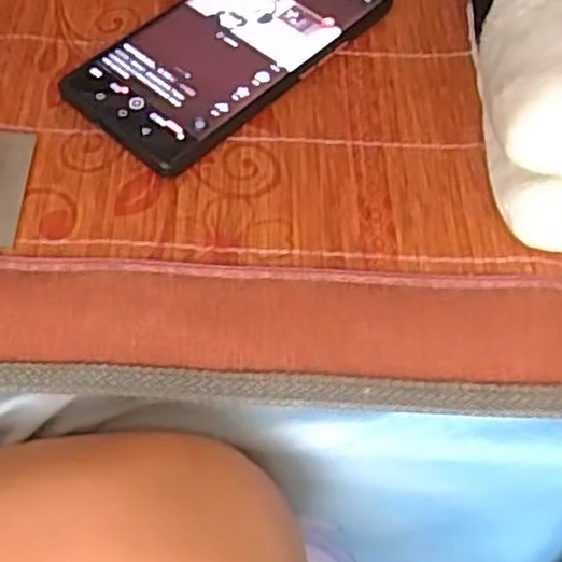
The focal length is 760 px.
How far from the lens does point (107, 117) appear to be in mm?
330

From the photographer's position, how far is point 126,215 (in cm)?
31.1

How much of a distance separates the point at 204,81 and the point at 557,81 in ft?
0.487

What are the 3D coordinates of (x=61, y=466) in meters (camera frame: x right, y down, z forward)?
(-0.069, 0.057, 0.240)

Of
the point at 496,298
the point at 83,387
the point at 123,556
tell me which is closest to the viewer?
the point at 123,556

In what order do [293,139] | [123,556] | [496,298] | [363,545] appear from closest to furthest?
[123,556], [496,298], [293,139], [363,545]

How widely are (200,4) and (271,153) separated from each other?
9.4 cm

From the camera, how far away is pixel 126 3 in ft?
1.248

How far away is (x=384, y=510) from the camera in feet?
1.205

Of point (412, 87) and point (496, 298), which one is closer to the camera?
point (496, 298)

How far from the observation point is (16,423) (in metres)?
0.282

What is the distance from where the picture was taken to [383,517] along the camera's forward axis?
14.75 inches

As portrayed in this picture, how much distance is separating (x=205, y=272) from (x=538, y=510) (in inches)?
6.87

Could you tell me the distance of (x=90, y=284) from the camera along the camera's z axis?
293 millimetres

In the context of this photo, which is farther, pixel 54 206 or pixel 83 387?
pixel 54 206

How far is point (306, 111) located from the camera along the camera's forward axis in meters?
0.348

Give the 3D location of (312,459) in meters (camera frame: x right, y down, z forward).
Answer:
(0.011, 0.066, 0.302)

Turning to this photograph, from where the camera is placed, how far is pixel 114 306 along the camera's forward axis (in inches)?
11.37

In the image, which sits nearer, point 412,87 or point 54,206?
point 54,206

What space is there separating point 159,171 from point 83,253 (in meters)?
0.049

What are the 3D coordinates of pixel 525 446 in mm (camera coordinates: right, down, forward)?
(87, 59, 302)

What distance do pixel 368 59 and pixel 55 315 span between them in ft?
0.616

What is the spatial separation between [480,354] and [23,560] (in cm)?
17.1
